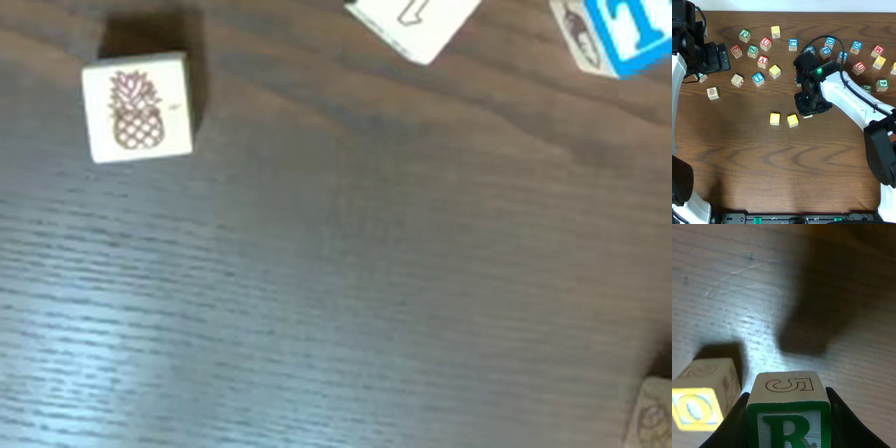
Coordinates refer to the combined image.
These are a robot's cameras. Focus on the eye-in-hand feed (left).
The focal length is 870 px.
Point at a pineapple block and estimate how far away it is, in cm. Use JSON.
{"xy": [137, 107], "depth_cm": 26.1}
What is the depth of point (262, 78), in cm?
29.5
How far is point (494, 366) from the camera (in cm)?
31.8
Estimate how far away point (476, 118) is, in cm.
30.5
